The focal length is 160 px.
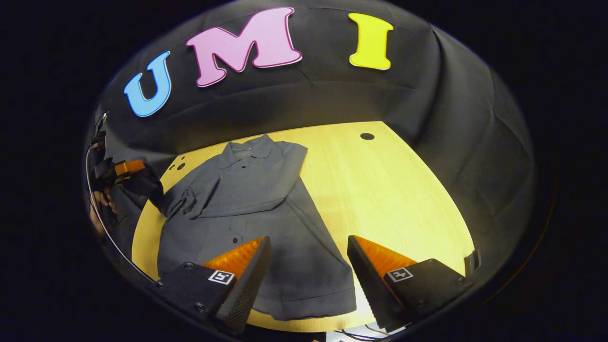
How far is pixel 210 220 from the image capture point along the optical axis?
318mm

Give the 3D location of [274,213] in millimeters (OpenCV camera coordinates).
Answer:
(-67, 96, 321)

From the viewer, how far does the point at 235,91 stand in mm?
407

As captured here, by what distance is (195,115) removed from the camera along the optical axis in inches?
17.69

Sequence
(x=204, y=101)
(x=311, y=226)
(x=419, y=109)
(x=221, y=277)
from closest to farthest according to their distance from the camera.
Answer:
(x=221, y=277) < (x=311, y=226) < (x=204, y=101) < (x=419, y=109)

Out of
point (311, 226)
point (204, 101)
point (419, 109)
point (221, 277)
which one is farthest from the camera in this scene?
point (419, 109)

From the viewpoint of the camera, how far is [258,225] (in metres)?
0.301

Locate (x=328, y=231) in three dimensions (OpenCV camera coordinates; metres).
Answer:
(0.047, 0.125, 0.280)

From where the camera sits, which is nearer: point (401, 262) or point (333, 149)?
point (401, 262)

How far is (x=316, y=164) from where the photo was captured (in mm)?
441

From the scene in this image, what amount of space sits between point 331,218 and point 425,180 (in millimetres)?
298

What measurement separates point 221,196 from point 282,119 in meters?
0.405

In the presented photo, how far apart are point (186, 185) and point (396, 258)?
60.8 cm

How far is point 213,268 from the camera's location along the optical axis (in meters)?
0.073

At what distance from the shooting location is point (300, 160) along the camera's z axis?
426 millimetres

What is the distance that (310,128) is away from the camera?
624mm

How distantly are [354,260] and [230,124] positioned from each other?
25.61 inches

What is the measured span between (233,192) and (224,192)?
3.1 cm

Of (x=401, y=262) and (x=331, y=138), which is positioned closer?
(x=401, y=262)

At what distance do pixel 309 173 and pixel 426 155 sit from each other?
57.0 cm

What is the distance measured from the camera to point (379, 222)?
0.274 m

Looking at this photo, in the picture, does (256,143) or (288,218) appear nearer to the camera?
(288,218)

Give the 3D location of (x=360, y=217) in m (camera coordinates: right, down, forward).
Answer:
(0.116, 0.100, 0.292)
